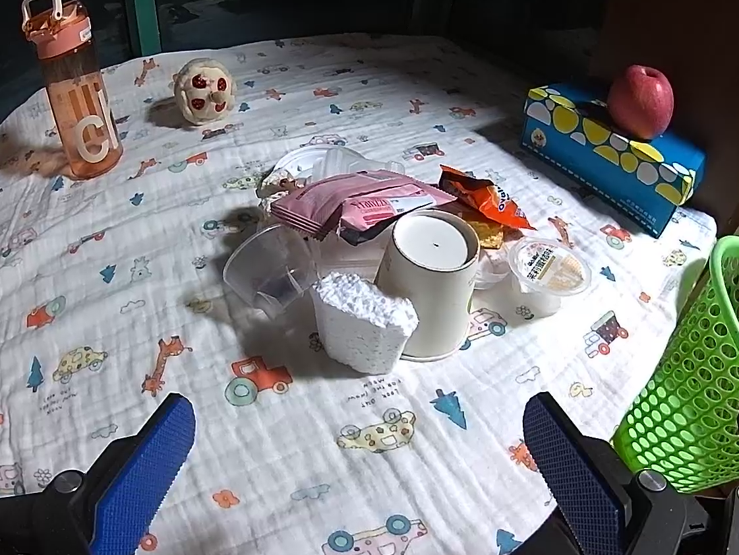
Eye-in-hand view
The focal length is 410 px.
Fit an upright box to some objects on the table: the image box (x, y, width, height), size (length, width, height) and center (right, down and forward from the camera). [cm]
- white foam block: [312, 272, 106, 102]; [5.8, 2.8, 6.1]; [-0.5, 3.5, 24.6] cm

